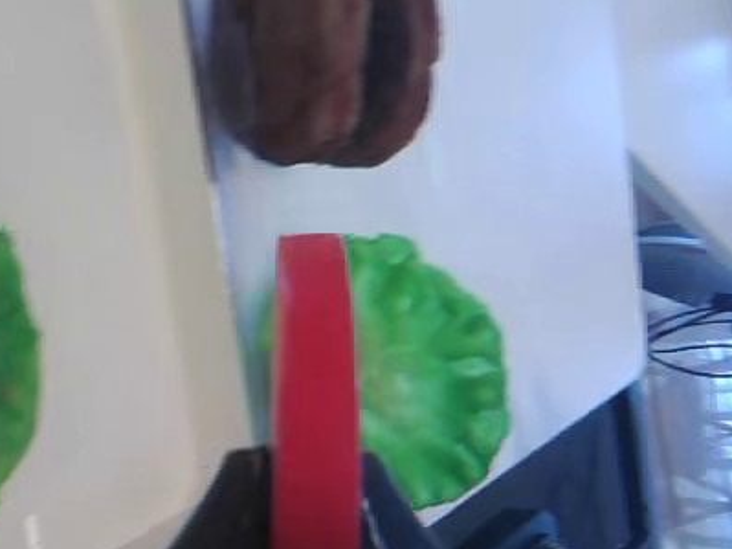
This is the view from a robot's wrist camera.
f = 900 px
the surface at 70,524 compared to the slice at 318,487, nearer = the slice at 318,487
farther target (the surface at 375,522, the surface at 351,68) = the surface at 351,68
the surface at 70,524 ↔ the slice at 318,487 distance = 0.24 m
the surface at 380,294 depth value = 0.36 m
3D distance between the surface at 11,529 and the surface at 351,68 = 0.19 m
depth to the surface at 11,529 = 0.28 m
